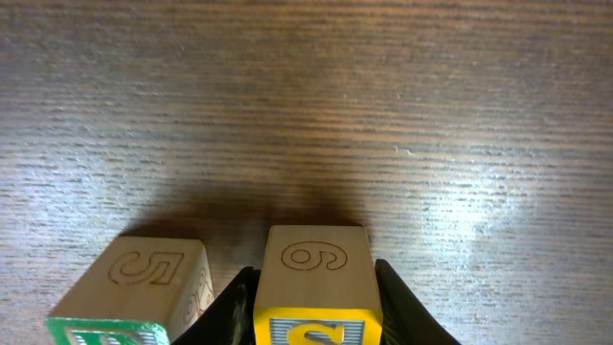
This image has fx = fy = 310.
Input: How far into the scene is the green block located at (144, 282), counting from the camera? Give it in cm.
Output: 8.3 cm
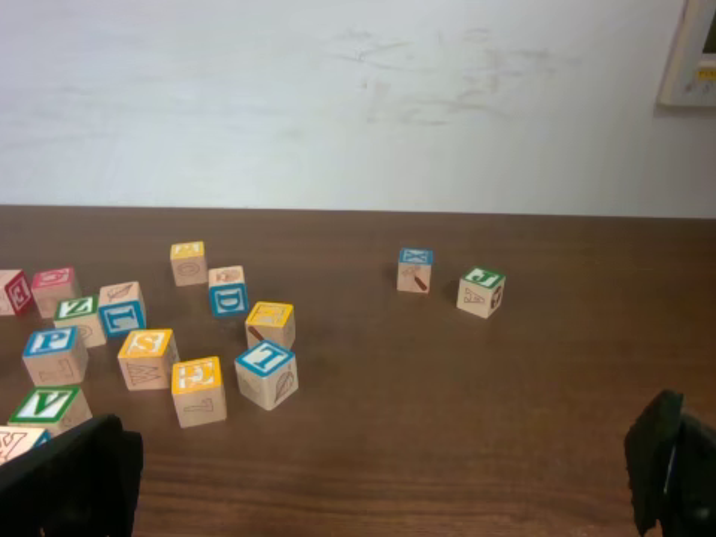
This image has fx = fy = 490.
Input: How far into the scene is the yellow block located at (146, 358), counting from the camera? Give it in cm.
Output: 33.6 cm
